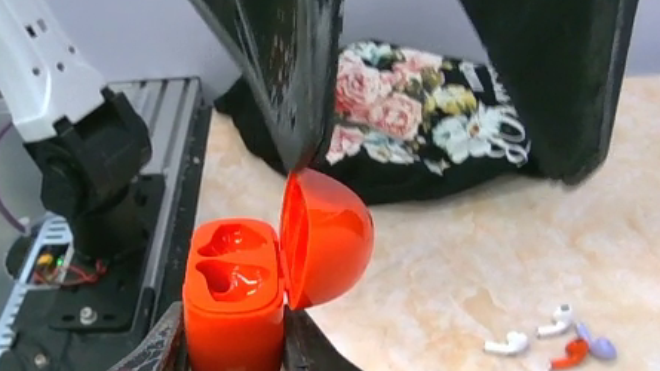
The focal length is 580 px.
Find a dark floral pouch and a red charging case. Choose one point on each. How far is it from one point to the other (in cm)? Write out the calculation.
Dark floral pouch: pixel (429, 128), depth: about 57.6 cm
Red charging case: pixel (245, 270), depth: about 12.5 cm
Offset in the image plane: about 20.7 cm
Depth offset = 57.6 - 12.5 = 45.1 cm
Distance = sqrt(offset in the image plane^2 + depth offset^2) = sqrt(20.7^2 + 45.1^2) = 49.6 cm
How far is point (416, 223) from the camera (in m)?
0.531
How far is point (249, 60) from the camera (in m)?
0.127
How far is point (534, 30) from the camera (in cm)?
14.7
